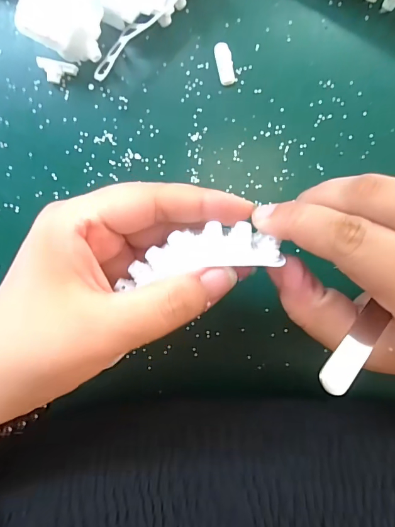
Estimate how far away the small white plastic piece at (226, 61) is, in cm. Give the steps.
Edge pixels: (220, 42), (229, 86)
True size ≈ 2.7 cm
Size in pixels = √((229 − 220)² + (86 − 42)²) = 45 px
Focal length ≈ 360 px
Depth = focal length × true size / size in pixels = 360 × 2.7 / 45 = 21.6 cm
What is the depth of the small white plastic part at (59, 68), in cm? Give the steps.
Edge pixels: (36, 61), (78, 71)
True size ≈ 2.6 cm
Size in pixels = √((78 − 36)² + (71 − 61)²) = 43 px
Depth = focal length × true size / size in pixels = 360 × 2.6 / 43 = 21.8 cm
